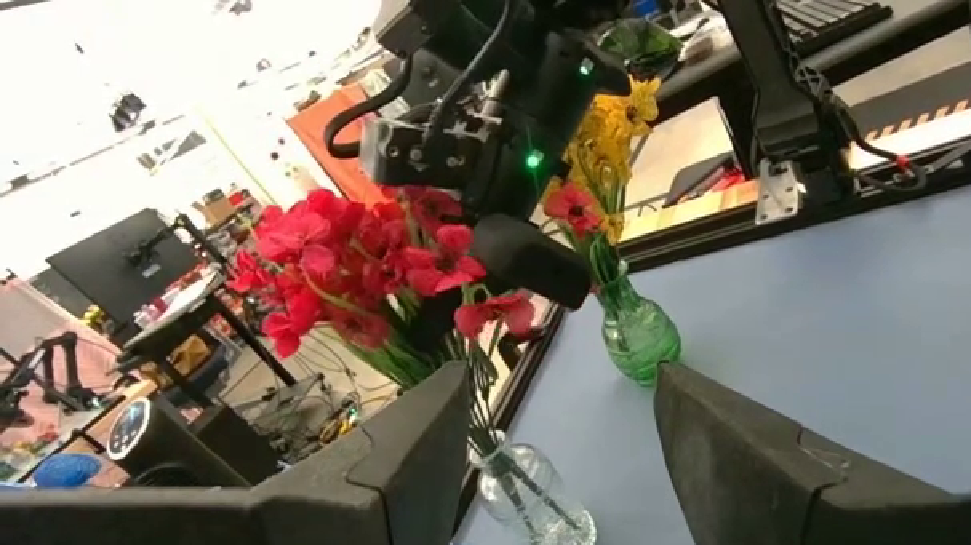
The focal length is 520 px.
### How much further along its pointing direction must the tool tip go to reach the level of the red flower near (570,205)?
10.3 in

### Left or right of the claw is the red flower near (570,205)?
Right

